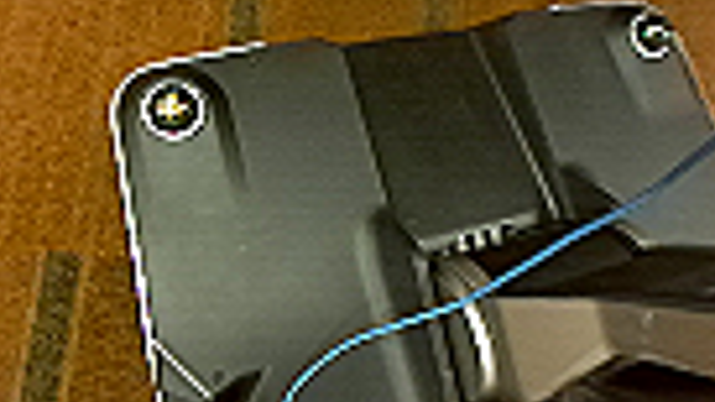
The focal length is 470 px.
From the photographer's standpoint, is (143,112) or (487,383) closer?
(487,383)

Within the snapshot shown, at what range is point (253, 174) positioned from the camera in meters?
0.420

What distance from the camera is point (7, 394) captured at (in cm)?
60.7

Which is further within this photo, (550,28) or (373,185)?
(550,28)

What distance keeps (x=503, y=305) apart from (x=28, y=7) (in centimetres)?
74.3

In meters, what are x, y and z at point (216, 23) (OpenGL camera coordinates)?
(-0.218, 0.275, -0.715)

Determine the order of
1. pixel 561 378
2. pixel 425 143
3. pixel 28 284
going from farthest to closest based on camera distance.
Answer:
1. pixel 28 284
2. pixel 425 143
3. pixel 561 378

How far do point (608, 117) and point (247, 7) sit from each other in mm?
535

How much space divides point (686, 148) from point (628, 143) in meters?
0.076

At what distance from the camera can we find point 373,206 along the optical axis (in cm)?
43.2

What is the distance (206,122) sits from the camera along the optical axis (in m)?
0.418

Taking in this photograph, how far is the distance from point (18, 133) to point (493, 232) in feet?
2.081

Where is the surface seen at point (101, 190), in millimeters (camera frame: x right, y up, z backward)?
(-358, 15, -647)

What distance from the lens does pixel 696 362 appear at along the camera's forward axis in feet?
0.715

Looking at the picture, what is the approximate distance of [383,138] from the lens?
0.489 metres

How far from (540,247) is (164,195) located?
314mm

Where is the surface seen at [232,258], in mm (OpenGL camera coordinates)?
(-107, -49, -401)

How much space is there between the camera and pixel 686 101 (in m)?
0.559

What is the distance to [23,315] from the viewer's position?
2.021ft

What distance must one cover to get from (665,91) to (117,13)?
2.410 feet

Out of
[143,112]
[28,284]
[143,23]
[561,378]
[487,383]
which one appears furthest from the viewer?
[143,23]

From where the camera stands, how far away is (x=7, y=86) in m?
0.635
